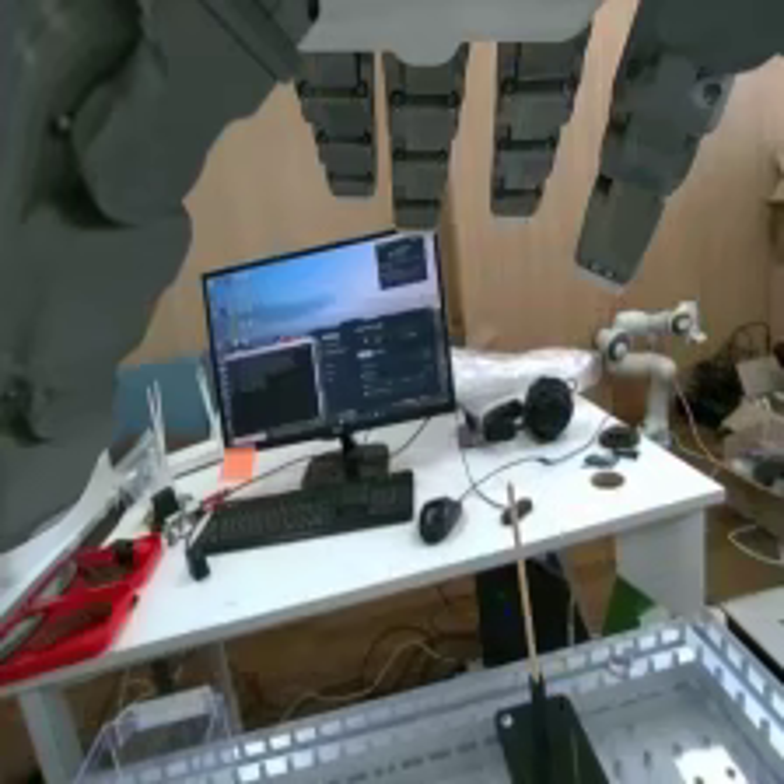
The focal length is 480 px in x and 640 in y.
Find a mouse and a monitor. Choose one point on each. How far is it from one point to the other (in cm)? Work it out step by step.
Mouse: pixel (439, 519), depth ≈ 82.4 cm
Monitor: pixel (330, 341), depth ≈ 108.3 cm
Offset across the image ≈ 33.5 cm
Depth offset = 108.3 - 82.4 = 25.9 cm
Total distance = √(offset across the image² + depth offset²) = √(33.5² + 25.9²) = 42.3 cm
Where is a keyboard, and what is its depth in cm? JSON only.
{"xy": [313, 512], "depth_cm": 95.7}
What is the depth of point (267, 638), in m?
1.872
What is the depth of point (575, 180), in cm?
261.9
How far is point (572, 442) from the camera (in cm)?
104.3
